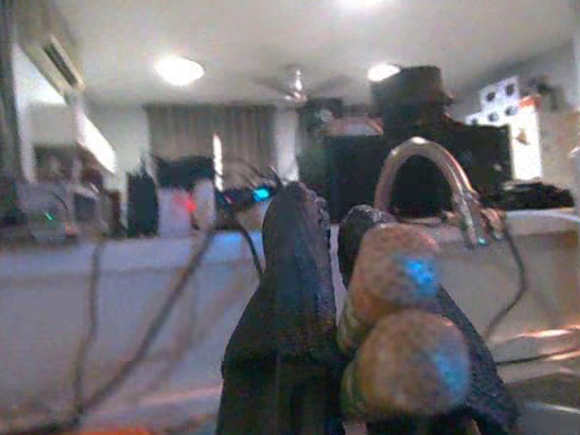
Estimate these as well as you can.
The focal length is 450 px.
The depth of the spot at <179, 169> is 575 mm.
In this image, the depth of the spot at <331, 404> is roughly 62 mm.
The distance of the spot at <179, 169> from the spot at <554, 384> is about 573 mm.
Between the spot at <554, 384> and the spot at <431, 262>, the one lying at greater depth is the spot at <554, 384>.
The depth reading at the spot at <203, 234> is 532 mm.
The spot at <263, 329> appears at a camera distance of 64 mm.
